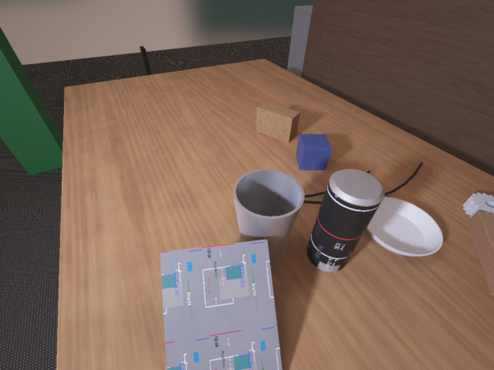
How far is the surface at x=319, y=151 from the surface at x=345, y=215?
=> 8.7 inches
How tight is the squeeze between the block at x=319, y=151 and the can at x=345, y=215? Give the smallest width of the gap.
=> 6.2 inches
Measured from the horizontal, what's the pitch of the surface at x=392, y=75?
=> 90°
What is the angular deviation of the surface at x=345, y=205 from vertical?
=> 1°
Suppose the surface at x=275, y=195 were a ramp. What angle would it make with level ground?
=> 84°
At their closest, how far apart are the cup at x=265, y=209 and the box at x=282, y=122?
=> 9.6 inches
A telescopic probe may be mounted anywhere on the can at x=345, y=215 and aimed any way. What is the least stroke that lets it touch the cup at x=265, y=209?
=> 0.9 inches
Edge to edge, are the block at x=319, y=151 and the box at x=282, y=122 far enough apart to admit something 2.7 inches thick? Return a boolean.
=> false
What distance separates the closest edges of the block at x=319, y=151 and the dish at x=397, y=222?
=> 4.2 inches
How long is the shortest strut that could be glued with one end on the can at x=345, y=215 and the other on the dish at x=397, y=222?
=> 1.6 inches
